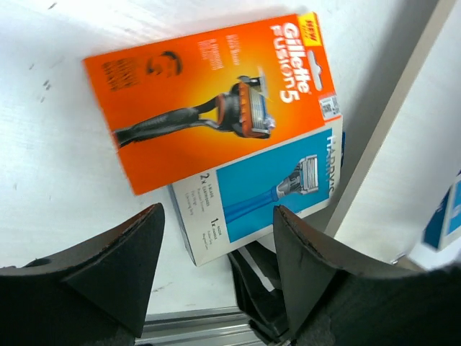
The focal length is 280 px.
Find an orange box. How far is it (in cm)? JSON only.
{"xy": [192, 104], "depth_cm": 21.1}
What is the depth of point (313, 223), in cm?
38.7
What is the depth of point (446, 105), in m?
0.312
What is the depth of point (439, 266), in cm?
68.6
